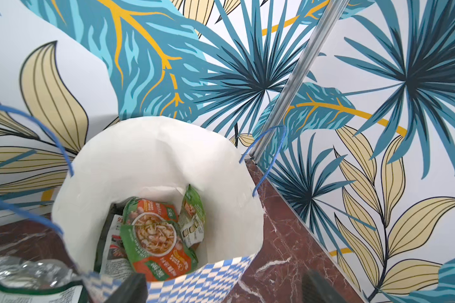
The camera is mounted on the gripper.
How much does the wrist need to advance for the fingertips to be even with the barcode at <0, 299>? 9.1 centimetres
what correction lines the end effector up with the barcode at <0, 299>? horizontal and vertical left by 25.9 centimetres, down by 16.1 centimetres
